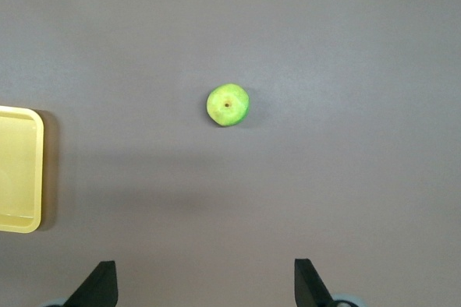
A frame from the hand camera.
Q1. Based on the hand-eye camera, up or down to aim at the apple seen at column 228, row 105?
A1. Up

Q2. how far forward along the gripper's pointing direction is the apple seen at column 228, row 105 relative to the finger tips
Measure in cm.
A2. 40.6 cm

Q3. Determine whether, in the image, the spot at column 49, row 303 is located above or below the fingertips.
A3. Below

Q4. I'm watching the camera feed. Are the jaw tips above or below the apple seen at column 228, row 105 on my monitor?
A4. Below

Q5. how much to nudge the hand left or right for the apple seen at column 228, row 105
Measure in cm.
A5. Right: 1.9 cm

